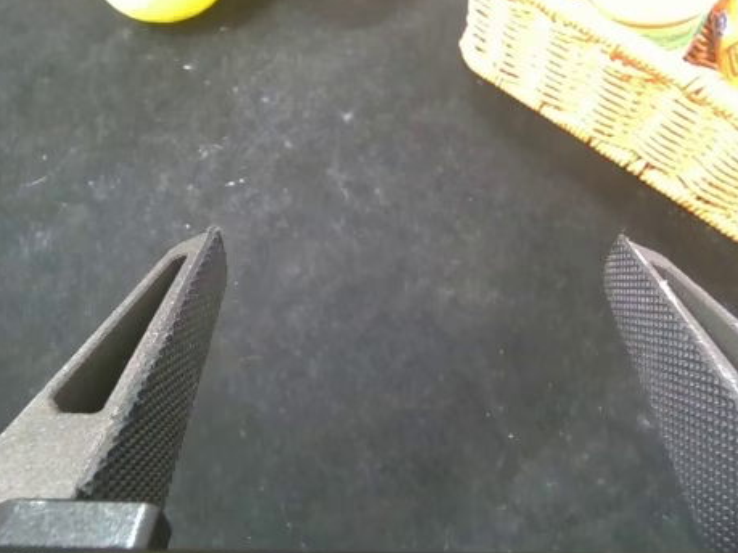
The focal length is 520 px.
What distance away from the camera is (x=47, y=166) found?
315 mm

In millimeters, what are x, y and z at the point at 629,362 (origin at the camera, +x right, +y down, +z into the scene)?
(112, 37, 223)

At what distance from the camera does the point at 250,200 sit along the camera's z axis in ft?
0.94

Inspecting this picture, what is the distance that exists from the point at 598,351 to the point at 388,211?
121mm

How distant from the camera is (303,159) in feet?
0.96

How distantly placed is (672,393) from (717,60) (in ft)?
0.79

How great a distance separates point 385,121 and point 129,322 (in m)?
0.22

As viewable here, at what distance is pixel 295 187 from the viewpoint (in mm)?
285

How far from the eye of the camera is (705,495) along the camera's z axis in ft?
0.28

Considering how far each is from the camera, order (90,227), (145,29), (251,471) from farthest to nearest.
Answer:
(145,29), (90,227), (251,471)

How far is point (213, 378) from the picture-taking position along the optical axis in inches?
9.76

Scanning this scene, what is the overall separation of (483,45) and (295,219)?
138mm

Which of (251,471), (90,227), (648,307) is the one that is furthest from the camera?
(90,227)

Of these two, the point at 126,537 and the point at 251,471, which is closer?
the point at 126,537

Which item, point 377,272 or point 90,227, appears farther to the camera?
point 90,227

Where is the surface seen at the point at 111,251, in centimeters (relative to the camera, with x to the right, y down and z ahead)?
(-13.9, -1.4, 28.4)

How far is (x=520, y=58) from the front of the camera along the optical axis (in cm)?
26.4

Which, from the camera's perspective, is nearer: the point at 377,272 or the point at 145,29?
the point at 377,272

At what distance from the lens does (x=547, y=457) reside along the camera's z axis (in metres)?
0.21

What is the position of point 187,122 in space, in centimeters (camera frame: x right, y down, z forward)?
(-10.9, -9.2, 31.4)

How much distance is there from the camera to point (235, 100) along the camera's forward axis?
1.038 feet

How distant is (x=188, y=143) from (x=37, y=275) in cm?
11.0

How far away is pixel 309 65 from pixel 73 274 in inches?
7.15
